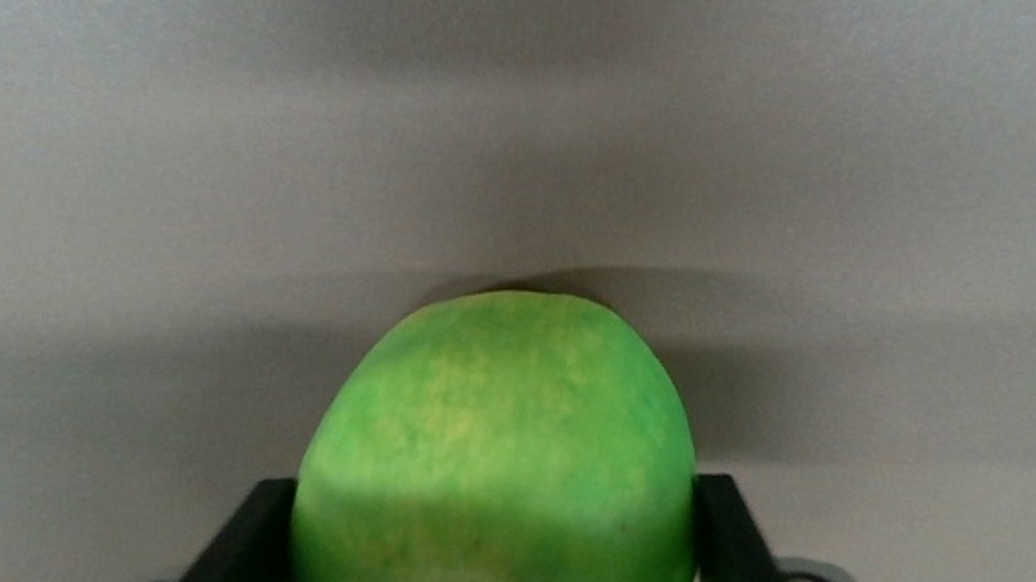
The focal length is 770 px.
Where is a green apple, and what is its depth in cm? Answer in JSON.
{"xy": [492, 511], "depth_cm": 11.9}
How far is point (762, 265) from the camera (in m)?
0.17
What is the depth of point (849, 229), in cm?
16.0
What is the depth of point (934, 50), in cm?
14.5
